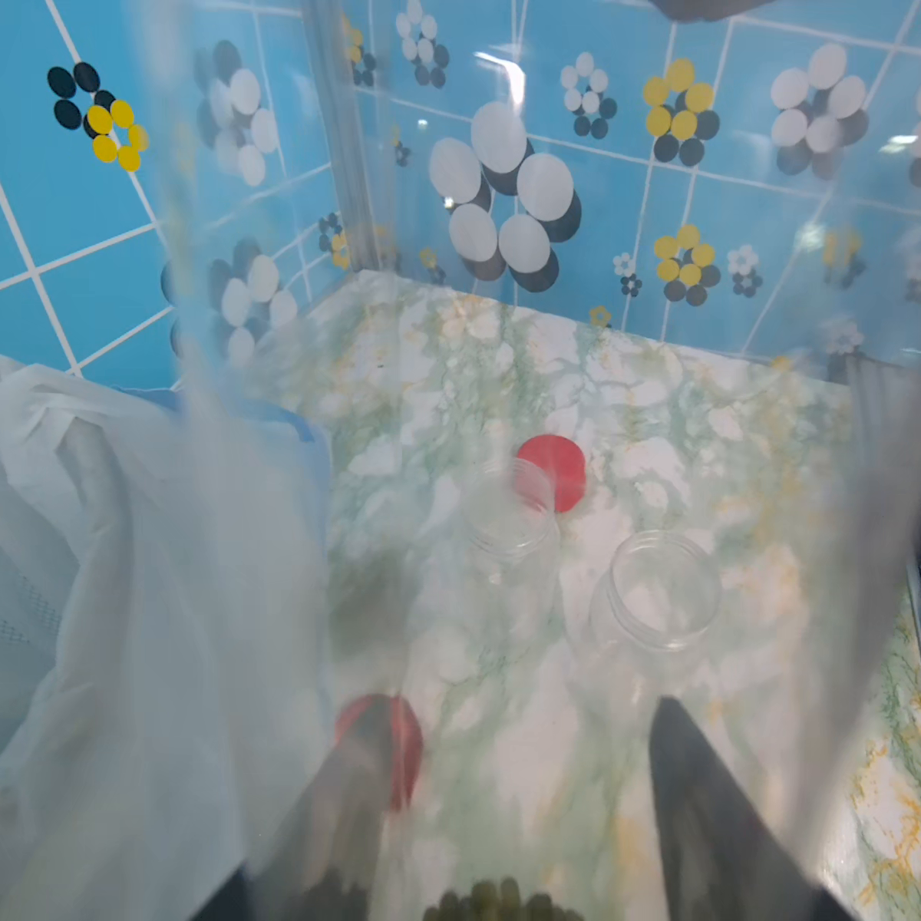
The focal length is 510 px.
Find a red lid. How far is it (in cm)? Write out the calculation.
Position in the image: (552, 452)
Edges: (537, 436), (581, 498)
Apparent size = sqrt((581 - 537)**2 + (498 - 436)**2) = 76 px
Physical size ~ 7.9 cm
Distance from the camera = focal length * physical size / apparent size = 510 * 7.9 / 76 = 53.0 cm
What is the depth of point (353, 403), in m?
0.58
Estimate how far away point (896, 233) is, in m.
0.55
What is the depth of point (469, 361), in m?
0.65
